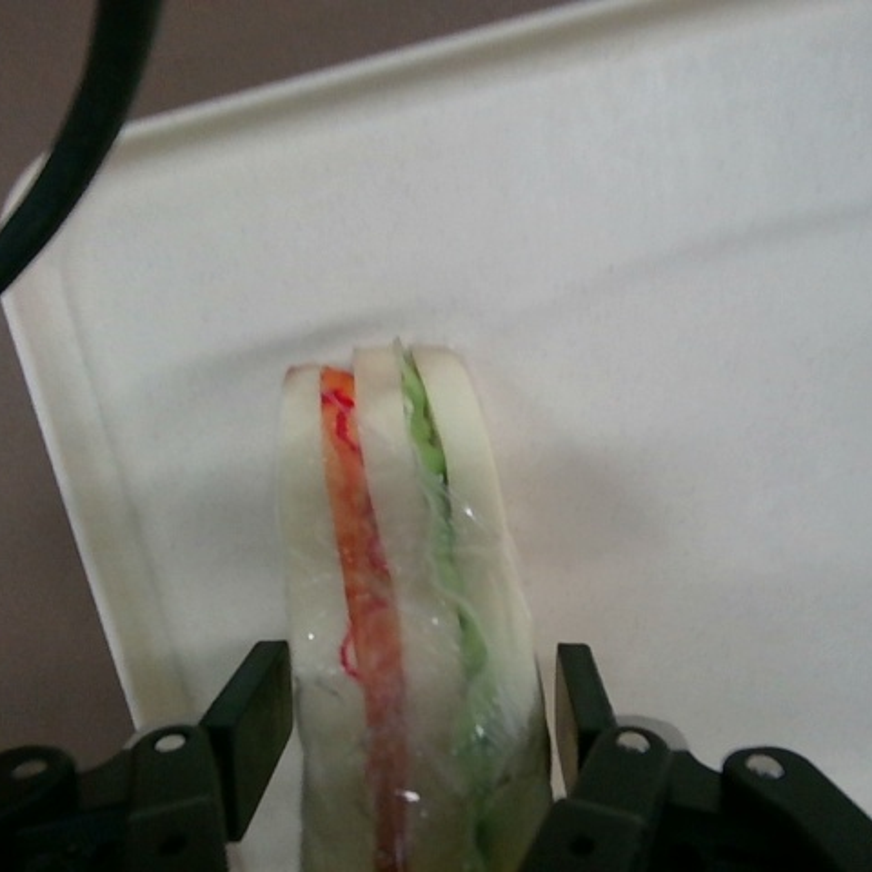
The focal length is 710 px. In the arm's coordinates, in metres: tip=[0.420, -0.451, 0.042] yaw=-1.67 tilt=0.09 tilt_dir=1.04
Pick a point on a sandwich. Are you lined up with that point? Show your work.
Sandwich: pixel (406, 616)
Going straight down, the gripper lands at: (426, 671)
Error right in the image ≈ -0.001 m
Error up in the image ≈ 0.019 m
Image right, in the arm's axes = (cos(yaw), sin(yaw)) = (cos(-1.67), sin(-1.67)) = (-0.099, -0.995)
Image up, in the arm's axes = (-sin(yaw), cos(yaw)) = (0.995, -0.099)
Move = error right × image right + error up × image up = -0.001 × (-0.099, -0.995) + 0.019 × (0.995, -0.099) = (0.019, -0.001) m
Goal = tip + move = (0.420, -0.451) + (0.019, -0.001) = (0.439, -0.452) m
Length of the move = √(0.019² + (-0.001)²) = 0.019 m
Lined up (within 0.02 m)? 0.019 < 0.02, so yes
